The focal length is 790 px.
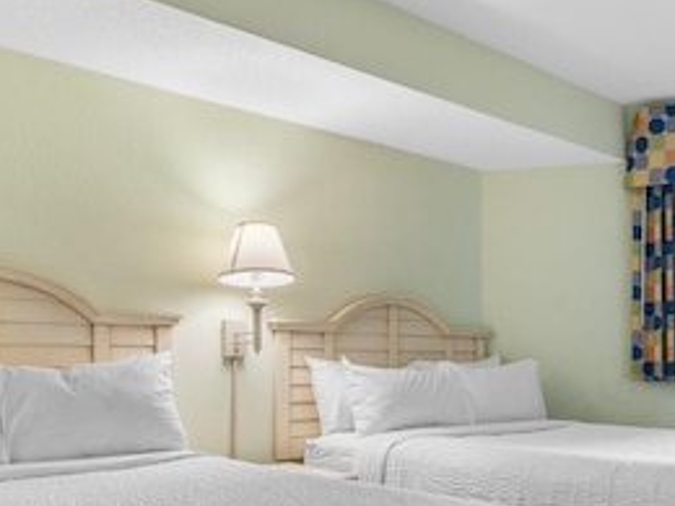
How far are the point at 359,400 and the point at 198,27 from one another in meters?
1.54

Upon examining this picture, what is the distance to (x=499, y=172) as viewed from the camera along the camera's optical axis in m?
4.56

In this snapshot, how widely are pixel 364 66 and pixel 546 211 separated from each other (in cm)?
181

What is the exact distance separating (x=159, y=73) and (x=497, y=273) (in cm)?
225

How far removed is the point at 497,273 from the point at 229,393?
1.85 m

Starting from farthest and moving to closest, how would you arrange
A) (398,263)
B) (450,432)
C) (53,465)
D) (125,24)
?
(398,263), (450,432), (125,24), (53,465)

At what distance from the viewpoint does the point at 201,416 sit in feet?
10.6

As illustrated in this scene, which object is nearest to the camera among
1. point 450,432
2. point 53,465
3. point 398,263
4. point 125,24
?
point 53,465

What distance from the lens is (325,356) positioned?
3645 millimetres

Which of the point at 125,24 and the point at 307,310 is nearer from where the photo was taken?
the point at 125,24

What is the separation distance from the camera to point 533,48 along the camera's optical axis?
3.57m

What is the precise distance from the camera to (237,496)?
5.46ft

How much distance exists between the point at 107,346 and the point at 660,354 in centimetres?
280

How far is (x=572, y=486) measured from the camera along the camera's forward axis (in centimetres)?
229

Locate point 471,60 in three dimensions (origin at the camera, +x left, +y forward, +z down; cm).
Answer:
(-58, 350, -80)

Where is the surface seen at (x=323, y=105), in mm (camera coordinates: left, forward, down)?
(54, 3417, -598)

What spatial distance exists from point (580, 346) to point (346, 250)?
1472 millimetres

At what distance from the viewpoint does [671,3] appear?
3092 millimetres

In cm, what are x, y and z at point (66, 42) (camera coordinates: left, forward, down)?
(90, 279, -68)

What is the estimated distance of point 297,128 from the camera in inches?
147

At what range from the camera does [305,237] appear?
12.1 feet

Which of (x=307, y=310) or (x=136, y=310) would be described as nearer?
(x=136, y=310)

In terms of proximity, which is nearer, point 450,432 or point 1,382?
point 1,382
